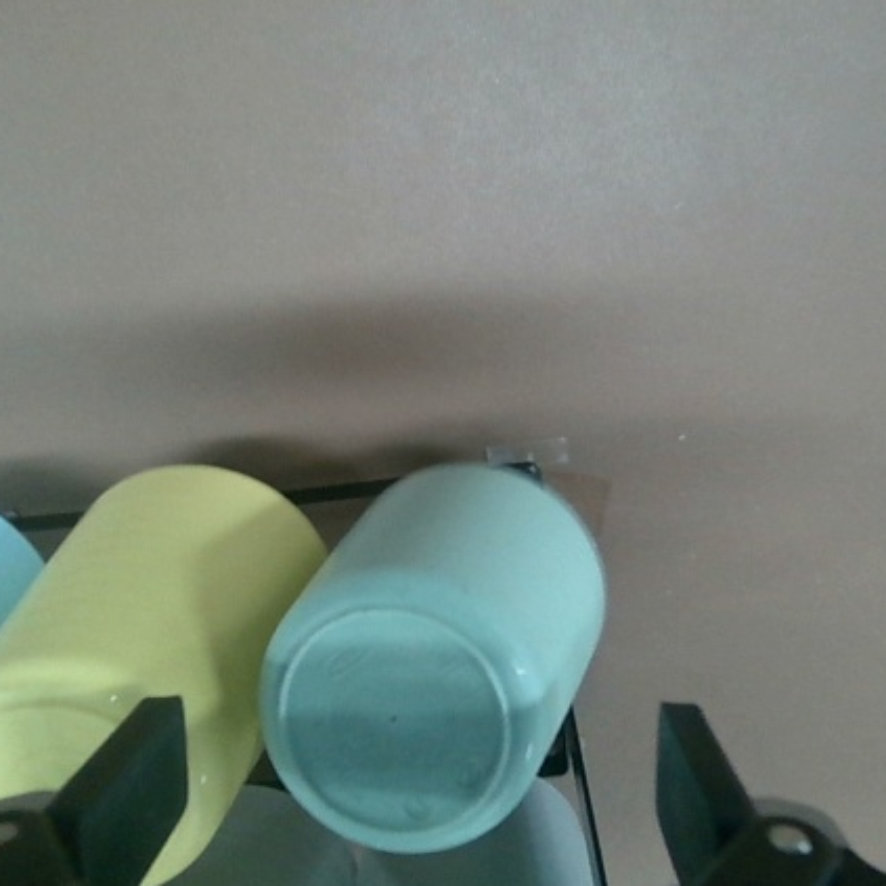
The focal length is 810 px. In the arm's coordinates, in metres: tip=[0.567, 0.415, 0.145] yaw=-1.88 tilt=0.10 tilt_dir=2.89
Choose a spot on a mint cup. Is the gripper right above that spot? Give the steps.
Mint cup: at (432, 681)
Where the gripper would land: (429, 719)
Gap right in the image ~ 0.000 m
Gap up in the image ~ 0.009 m
Image right, in the arm's axes = (cos(yaw), sin(yaw)) = (cos(-1.88), sin(-1.88)) = (-0.304, -0.953)
Image up, in the arm's axes = (-sin(yaw), cos(yaw)) = (0.953, -0.304)
Move = gap right * image right + gap up * image up = 0.000 * (-0.304, -0.953) + 0.009 * (0.953, -0.304) = (0.009, -0.003) m
Goal = tip + move = (0.567, 0.415) + (0.009, -0.003) = (0.576, 0.412) m
Length of the move = sqrt(0.009**2 + (-0.003)**2) = 0.009 m
Lined up (within 0.02 m)? 0.009 < 0.02, so yes
